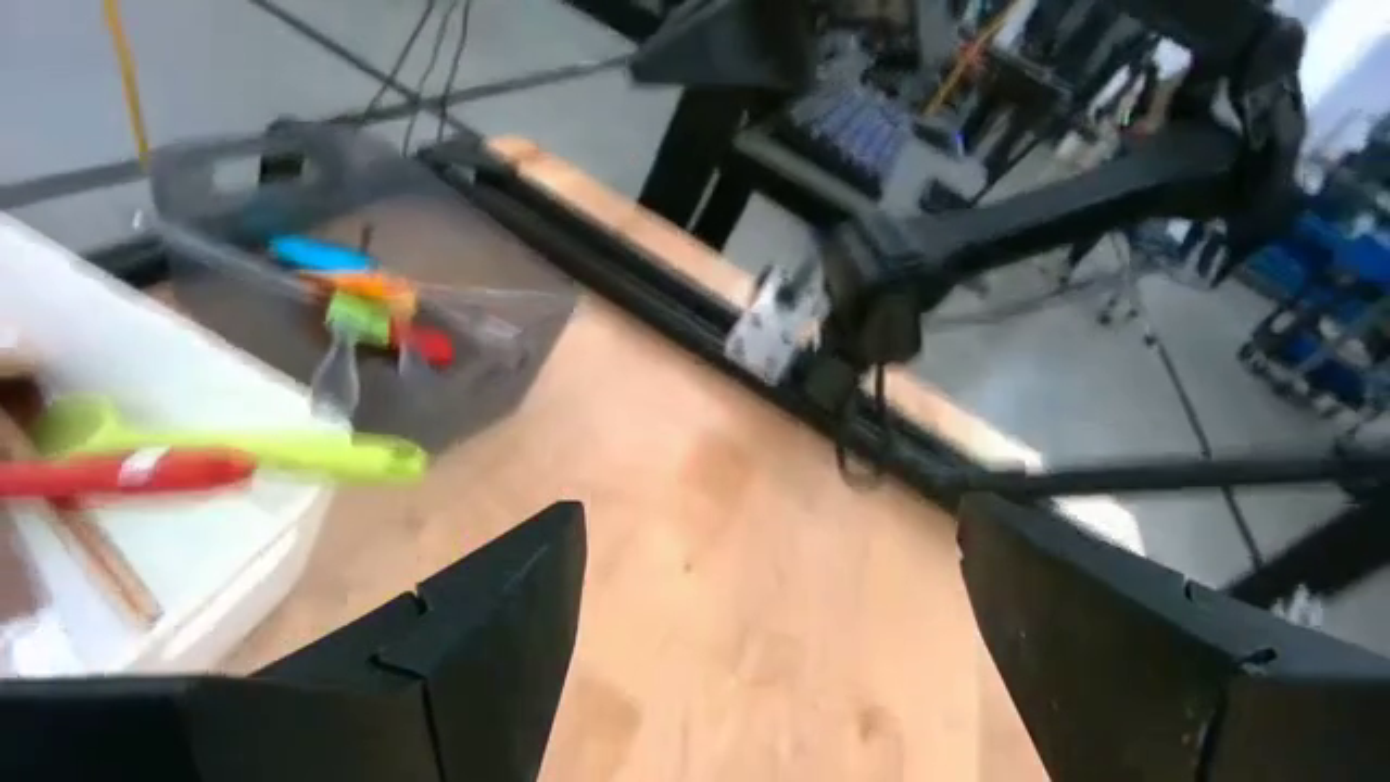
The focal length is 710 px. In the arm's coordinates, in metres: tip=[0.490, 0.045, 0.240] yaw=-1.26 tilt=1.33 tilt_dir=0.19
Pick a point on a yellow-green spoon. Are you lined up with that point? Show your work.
Yellow-green spoon: at (79, 426)
Going straight down, the gripper lands: below the picture
Error right in the picture ≈ -0.193 m
Error up in the picture ≈ 0.141 m
Picture right, in the arm's axes = (cos(yaw), sin(yaw)) = (cos(-1.26), sin(-1.26)) = (0.306, -0.952)
Picture up, in the arm's axes = (-sin(yaw), cos(yaw)) = (0.952, 0.306)
Move = error right × picture right + error up × picture up = -0.193 × (0.306, -0.952) + 0.141 × (0.952, 0.306) = (0.075, 0.227) m
Target = tip + move = (0.490, 0.045) + (0.075, 0.227) = (0.565, 0.272) m
Distance to move = √(0.075² + 0.227²) = 0.239 m
Lined up (within 0.02 m)? 0.239 ≥ 0.02, so no
